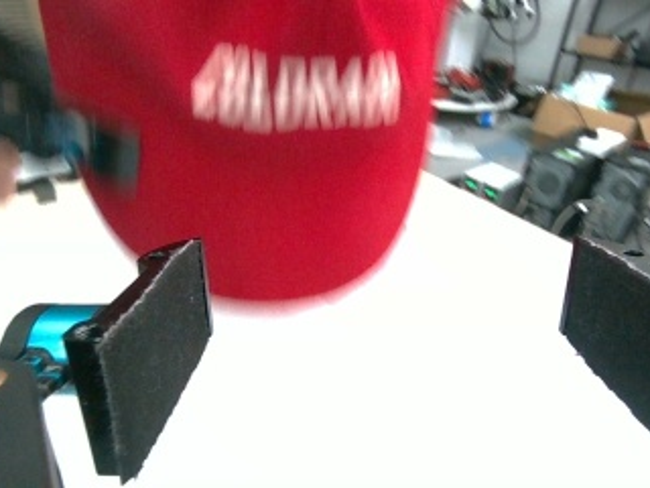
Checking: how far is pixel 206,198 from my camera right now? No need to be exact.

Approximately 0.18 meters.

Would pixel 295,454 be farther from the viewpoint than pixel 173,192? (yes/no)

Yes.

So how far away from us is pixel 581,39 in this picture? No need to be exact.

The depth is 2.66 meters.

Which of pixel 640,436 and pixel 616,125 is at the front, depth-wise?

The closer one is pixel 640,436.

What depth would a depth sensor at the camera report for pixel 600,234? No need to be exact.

Its depth is about 1.57 meters.

